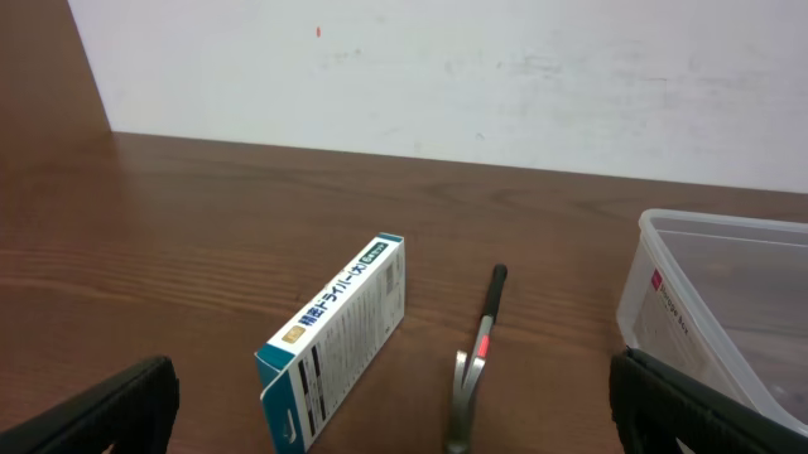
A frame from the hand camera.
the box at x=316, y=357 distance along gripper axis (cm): 10
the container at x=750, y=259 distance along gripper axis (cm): 19
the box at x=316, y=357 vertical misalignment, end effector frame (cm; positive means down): 9
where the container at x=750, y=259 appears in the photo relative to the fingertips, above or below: above
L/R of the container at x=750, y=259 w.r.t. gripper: right
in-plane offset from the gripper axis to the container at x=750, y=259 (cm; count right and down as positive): (26, 8)
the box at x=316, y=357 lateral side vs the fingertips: left
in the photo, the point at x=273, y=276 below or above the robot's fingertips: above
